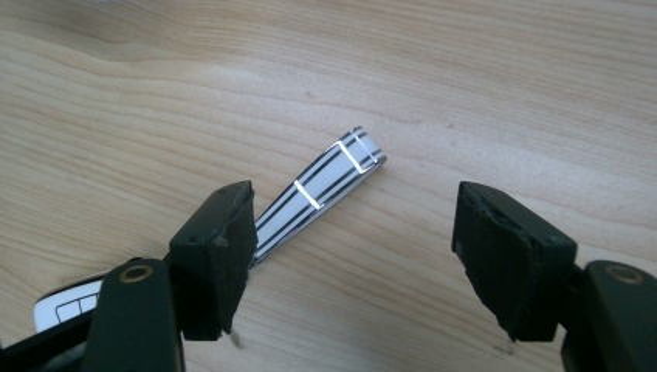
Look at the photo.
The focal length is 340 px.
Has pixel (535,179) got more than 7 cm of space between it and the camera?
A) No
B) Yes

B

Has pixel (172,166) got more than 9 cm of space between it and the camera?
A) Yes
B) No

A

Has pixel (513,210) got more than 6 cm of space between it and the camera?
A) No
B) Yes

B

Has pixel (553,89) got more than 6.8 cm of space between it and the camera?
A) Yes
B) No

A

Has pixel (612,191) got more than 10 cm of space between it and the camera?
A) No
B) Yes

B

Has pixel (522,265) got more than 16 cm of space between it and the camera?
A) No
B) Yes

A

